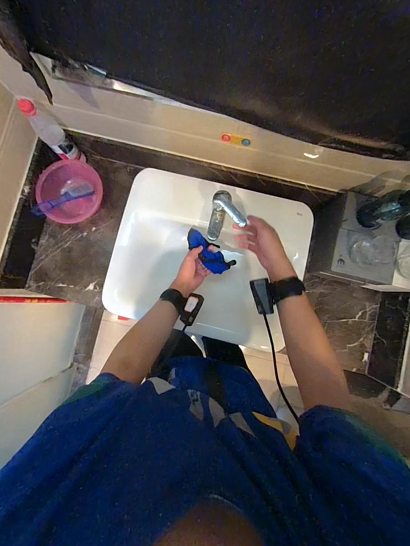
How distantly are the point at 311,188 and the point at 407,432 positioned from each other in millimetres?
1056

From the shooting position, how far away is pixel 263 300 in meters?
0.407

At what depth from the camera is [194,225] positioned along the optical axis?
625 millimetres

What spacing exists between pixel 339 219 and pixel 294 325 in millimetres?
396

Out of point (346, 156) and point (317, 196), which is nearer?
point (346, 156)

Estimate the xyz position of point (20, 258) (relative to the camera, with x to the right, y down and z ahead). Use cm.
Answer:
(-57.3, -4.4, 66.3)

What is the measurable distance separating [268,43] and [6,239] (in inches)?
31.03

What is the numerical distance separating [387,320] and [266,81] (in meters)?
0.719

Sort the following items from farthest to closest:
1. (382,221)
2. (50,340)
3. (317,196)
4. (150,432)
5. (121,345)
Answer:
(50,340) > (317,196) > (382,221) > (121,345) > (150,432)

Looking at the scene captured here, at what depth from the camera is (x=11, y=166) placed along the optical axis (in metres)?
0.587

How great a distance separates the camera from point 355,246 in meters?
0.569

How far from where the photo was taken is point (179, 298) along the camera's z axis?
0.483 m

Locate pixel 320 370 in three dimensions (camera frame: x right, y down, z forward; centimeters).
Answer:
(18.8, 15.9, 34.6)

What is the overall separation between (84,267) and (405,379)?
39.69 inches

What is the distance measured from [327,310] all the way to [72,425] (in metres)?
0.785

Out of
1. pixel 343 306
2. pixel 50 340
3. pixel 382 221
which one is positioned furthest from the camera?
pixel 50 340

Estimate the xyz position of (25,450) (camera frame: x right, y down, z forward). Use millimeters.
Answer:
(-158, 157, 188)

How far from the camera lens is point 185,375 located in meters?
0.567

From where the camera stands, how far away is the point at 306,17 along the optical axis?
338 millimetres

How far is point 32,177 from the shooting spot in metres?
0.635

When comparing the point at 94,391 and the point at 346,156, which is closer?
the point at 94,391

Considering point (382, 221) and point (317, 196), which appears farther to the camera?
point (317, 196)

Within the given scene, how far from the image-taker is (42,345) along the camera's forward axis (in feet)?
3.521
